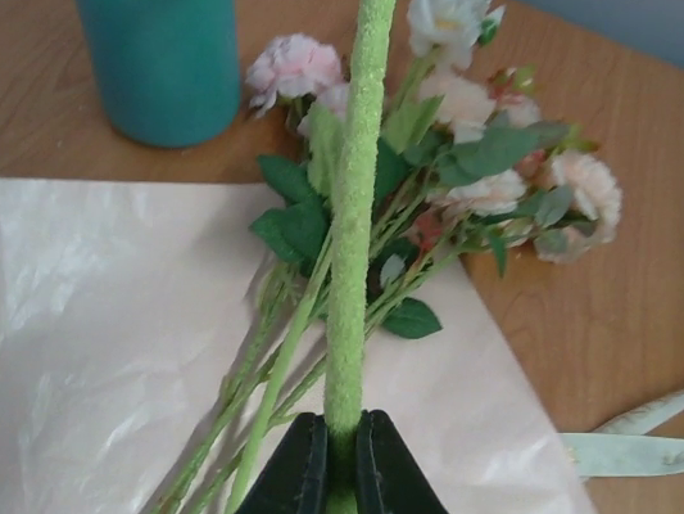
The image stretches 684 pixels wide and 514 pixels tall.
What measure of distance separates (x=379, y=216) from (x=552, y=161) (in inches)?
4.74

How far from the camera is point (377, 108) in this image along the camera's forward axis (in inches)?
3.80

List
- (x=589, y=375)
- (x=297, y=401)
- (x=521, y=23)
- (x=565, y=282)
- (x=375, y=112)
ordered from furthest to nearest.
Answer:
(x=521, y=23) > (x=565, y=282) > (x=589, y=375) > (x=297, y=401) > (x=375, y=112)

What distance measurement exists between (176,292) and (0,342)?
0.296 feet

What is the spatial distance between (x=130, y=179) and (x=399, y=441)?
30.9 cm

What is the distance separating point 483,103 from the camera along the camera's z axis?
0.321m

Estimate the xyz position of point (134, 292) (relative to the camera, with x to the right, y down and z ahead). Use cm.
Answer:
(-11.9, 2.0, 28.4)

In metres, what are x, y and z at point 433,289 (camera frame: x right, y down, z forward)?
(0.060, 0.021, 0.331)

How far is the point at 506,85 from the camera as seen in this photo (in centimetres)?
36.7

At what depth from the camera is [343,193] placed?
9.3cm

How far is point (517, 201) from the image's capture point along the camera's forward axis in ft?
1.079

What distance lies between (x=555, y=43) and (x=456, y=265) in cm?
30.5

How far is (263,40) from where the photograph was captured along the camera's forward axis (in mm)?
428

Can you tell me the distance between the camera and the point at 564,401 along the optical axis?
311 millimetres

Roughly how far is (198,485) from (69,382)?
0.084m

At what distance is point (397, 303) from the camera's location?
308 millimetres

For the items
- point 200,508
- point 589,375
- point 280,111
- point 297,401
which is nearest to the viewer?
point 200,508

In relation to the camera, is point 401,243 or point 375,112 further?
point 401,243

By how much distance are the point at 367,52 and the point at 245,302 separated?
0.731 ft

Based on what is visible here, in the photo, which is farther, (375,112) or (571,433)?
(571,433)

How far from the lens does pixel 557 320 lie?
34.0 cm

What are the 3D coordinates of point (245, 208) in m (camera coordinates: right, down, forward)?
(-0.064, -0.032, 0.335)

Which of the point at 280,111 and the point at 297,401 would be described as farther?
the point at 280,111
